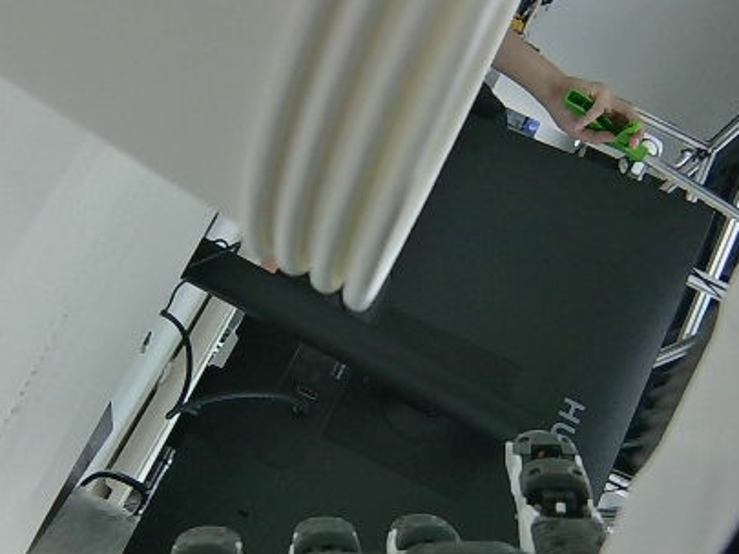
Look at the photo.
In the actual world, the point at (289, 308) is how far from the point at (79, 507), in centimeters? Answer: Roughly 31.5 centimetres.
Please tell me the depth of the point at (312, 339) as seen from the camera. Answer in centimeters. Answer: Roughly 59.9 centimetres.
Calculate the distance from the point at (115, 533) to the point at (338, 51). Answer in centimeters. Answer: Roughly 72.8 centimetres.
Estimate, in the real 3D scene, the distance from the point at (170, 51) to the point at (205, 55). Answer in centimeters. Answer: Roughly 0.6 centimetres.
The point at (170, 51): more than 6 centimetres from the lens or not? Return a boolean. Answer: True
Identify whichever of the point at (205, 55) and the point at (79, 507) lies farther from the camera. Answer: The point at (79, 507).
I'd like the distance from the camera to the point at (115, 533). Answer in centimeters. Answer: Roughly 75.4 centimetres.
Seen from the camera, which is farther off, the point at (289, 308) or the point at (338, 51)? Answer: The point at (289, 308).
